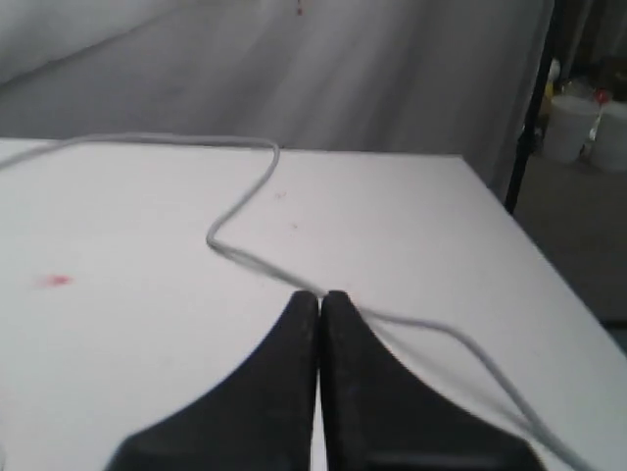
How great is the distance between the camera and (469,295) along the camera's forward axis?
0.450 metres

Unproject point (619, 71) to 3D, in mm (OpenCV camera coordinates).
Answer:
(1892, -881, 3001)

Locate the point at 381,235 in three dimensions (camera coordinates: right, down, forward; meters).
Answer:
(0.075, 0.023, 0.523)

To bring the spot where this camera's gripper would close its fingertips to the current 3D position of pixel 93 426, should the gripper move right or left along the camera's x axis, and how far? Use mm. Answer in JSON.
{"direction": "left", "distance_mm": 139}

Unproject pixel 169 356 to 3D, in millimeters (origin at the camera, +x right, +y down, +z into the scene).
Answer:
(-105, 105, 358)

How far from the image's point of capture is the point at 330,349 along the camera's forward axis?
0.293ft

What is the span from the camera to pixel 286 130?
0.982 metres

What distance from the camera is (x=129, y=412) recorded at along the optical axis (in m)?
0.317

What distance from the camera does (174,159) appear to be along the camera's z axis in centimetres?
63.8

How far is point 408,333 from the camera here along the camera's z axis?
15.76 inches

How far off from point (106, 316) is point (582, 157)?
9.519ft

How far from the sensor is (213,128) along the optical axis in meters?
0.947

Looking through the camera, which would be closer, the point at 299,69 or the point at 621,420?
the point at 621,420

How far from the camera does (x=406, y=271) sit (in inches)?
18.58

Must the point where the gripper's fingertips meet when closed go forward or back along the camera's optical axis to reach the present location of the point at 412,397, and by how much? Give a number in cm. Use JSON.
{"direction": "back", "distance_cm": 5.0}

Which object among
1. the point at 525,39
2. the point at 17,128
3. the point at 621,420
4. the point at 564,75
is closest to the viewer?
the point at 621,420

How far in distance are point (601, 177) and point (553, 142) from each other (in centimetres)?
30.3

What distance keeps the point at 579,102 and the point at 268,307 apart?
290.7cm

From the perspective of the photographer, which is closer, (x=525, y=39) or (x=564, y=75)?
(x=525, y=39)

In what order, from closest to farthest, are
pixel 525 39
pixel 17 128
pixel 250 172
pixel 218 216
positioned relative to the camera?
1. pixel 218 216
2. pixel 250 172
3. pixel 17 128
4. pixel 525 39

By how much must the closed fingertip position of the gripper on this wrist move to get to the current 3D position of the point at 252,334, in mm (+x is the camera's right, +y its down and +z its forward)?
(-49, 61, 264)

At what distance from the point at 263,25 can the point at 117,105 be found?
0.302 meters

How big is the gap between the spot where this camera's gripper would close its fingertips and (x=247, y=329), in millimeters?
280

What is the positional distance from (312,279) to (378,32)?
63.7 cm

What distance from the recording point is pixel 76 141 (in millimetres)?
651

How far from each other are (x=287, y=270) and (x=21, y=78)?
2.179 ft

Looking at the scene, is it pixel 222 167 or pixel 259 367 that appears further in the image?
pixel 222 167
